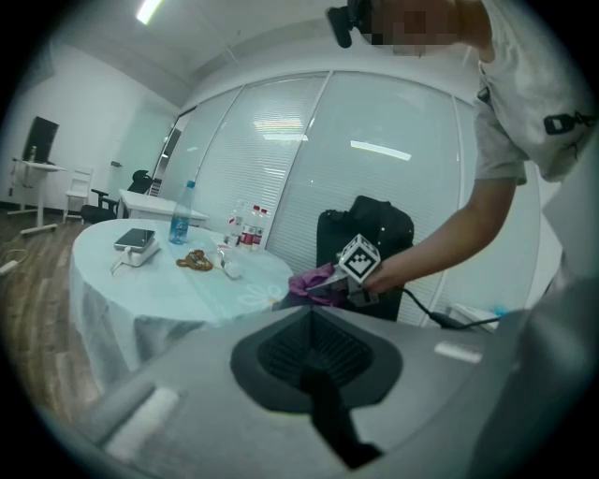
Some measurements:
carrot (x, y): Not in frame
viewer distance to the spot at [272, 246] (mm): 935
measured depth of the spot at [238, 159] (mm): 1078
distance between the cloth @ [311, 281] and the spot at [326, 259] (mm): 259
